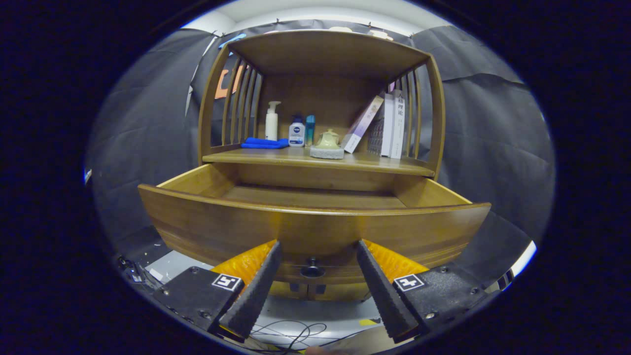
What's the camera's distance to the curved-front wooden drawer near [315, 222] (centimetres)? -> 12.8 cm
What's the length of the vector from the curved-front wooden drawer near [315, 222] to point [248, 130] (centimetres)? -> 51.7 cm
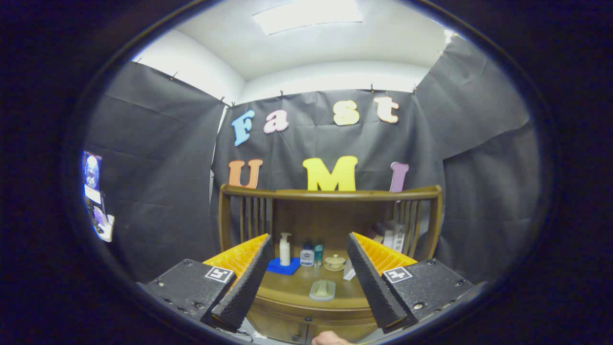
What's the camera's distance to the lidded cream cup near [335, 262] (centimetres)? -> 50.5 cm
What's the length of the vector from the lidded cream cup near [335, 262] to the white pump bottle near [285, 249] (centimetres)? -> 21.1 cm
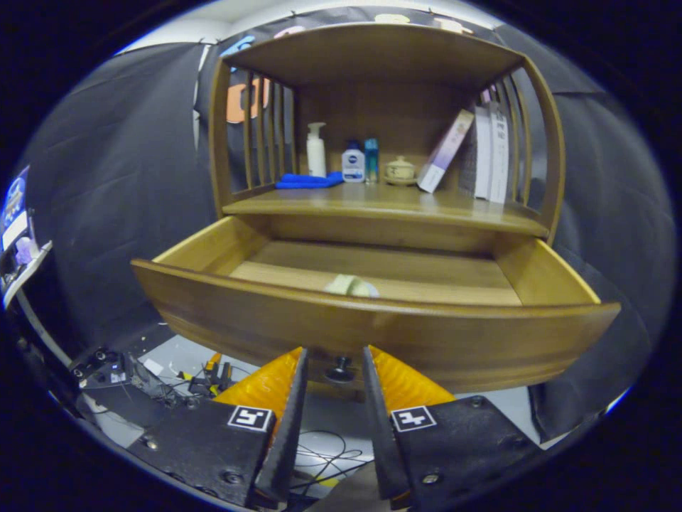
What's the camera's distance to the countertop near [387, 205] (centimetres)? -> 31.9 cm
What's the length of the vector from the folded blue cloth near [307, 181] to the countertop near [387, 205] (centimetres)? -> 26.0 cm
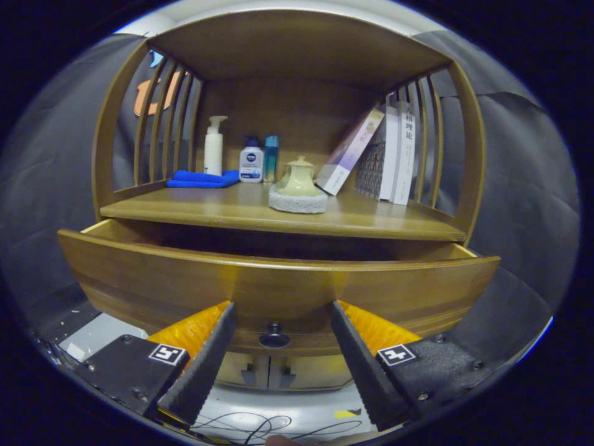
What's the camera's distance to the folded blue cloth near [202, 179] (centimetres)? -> 37.1 cm
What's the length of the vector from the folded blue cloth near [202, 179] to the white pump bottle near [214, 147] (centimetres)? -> 11.0 cm
